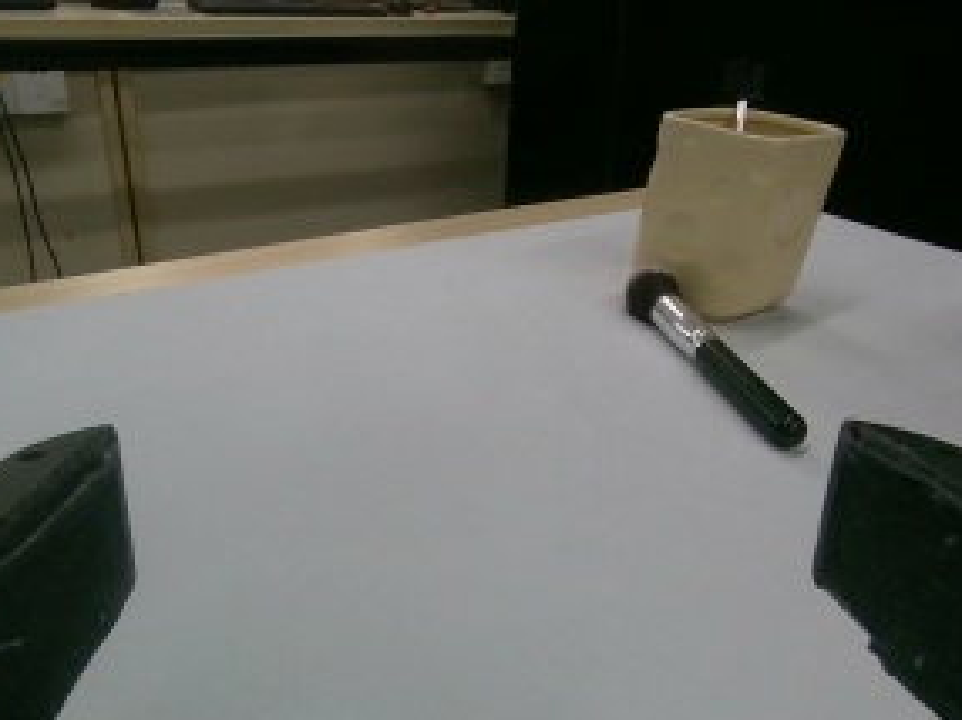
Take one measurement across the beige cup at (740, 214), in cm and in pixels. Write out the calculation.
True size ~ 9.6 cm
Edge pixels: (648, 193), (812, 231)
Apparent size = sqrt((812 - 648)**2 + (231 - 193)**2) = 168 px
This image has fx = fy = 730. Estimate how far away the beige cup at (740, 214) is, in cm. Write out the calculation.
Distance from the camera = focal length * true size / apparent size = 730 * 9.6 / 168 = 41.7 cm
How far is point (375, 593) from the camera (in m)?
0.243
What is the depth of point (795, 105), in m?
0.984
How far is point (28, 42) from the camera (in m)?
0.931
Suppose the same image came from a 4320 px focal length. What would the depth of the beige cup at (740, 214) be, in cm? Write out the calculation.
Distance from the camera = focal length * true size / apparent size = 4320 * 9.6 / 168 = 246.9 cm
